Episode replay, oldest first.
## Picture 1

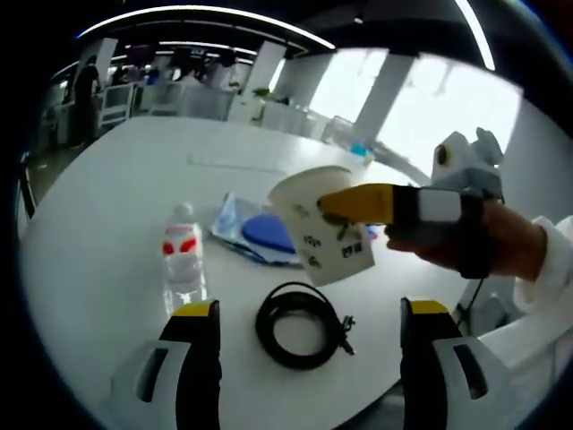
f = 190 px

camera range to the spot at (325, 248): 130 mm
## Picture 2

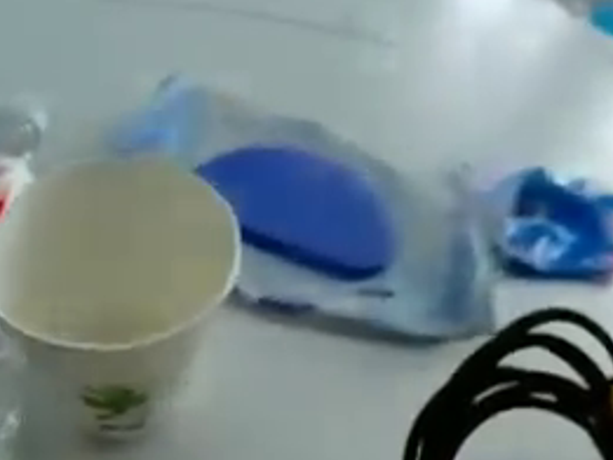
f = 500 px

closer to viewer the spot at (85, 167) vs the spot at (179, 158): the spot at (85, 167)
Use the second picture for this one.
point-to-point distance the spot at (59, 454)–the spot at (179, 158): 161 mm
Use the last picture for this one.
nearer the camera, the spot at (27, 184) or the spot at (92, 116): the spot at (27, 184)
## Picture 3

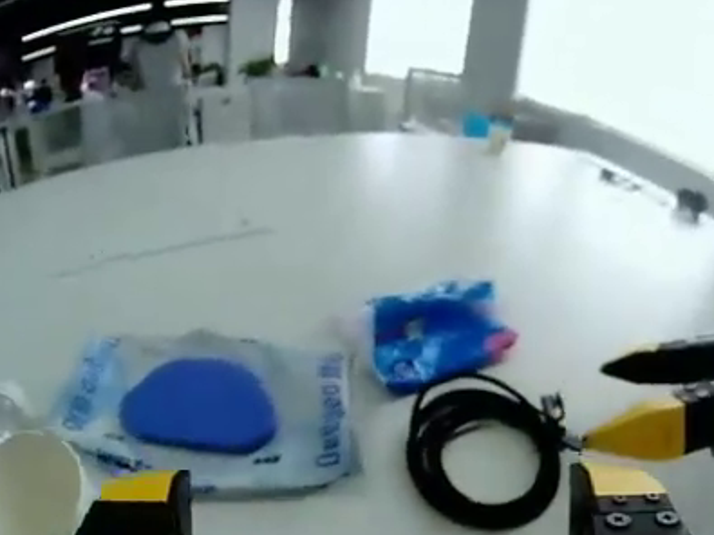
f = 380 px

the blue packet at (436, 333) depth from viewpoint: 307 mm
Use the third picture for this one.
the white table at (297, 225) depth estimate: 502 mm
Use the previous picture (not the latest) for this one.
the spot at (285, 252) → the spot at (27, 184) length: 125 mm
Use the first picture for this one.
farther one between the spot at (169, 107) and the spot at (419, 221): the spot at (169, 107)
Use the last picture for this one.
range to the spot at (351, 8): 3906 mm
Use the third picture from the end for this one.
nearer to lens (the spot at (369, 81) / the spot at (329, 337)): the spot at (329, 337)
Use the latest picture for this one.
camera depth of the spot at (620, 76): 1643 mm
